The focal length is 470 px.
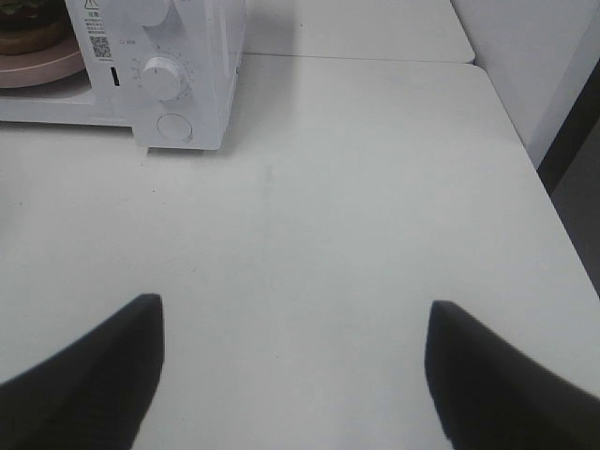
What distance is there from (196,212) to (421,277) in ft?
0.730

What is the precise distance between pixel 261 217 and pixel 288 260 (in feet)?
0.191

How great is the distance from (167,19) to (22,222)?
0.235 meters

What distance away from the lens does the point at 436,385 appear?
0.112 metres

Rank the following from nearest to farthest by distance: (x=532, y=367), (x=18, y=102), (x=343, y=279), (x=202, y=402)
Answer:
(x=532, y=367)
(x=202, y=402)
(x=343, y=279)
(x=18, y=102)

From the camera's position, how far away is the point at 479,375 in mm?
93

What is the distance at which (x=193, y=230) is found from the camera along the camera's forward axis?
0.447m

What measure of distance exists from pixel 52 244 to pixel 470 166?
0.429 m

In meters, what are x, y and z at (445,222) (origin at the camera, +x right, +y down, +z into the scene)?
(0.142, 0.015, 0.461)

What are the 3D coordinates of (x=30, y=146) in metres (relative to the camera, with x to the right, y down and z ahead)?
(-0.296, -0.066, 0.518)

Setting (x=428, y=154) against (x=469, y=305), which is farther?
(x=428, y=154)

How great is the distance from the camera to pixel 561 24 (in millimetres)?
485

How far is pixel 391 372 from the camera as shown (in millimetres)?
357

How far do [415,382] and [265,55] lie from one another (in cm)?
48.2

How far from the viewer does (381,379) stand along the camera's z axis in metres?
0.354

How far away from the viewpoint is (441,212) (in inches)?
18.50

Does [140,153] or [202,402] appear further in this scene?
[140,153]

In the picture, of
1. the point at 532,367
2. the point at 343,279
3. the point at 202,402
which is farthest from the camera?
the point at 343,279

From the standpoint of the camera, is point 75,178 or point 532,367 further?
point 75,178

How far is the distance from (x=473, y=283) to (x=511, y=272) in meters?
0.039

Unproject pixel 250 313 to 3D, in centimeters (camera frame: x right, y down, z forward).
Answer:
(-4.2, 8.8, 38.9)

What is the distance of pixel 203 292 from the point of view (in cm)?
40.2

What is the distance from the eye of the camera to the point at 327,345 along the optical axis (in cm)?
37.1
